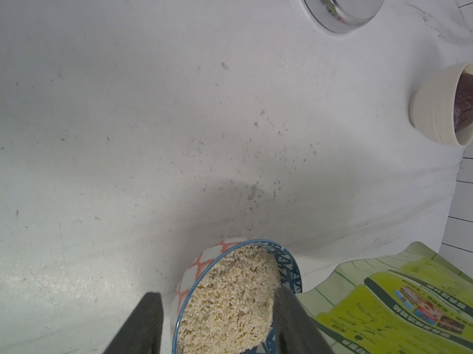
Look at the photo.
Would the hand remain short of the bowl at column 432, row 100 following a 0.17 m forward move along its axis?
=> Yes
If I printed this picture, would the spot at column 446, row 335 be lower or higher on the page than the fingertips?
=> Lower
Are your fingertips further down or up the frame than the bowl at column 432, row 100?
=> Down
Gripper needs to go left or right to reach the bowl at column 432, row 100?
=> Right
